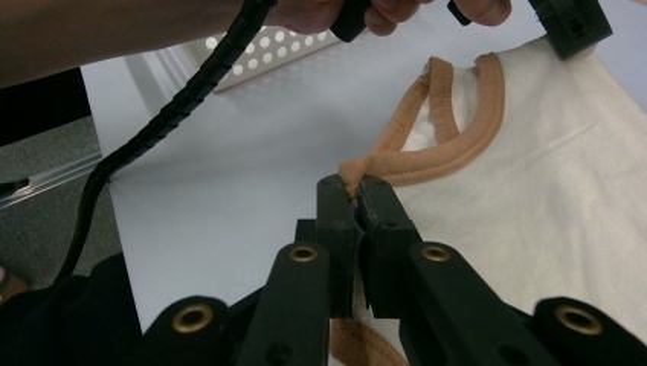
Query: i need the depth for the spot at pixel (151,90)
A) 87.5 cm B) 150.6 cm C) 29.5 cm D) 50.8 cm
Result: C
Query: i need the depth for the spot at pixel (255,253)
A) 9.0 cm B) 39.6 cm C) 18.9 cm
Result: C
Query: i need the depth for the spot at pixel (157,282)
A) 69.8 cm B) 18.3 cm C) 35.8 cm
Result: B
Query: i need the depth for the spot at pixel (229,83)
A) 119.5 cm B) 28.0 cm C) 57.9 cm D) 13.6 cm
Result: B
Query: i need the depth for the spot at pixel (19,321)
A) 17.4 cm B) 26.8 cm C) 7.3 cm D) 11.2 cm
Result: B
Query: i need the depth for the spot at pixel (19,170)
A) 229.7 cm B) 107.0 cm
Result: B
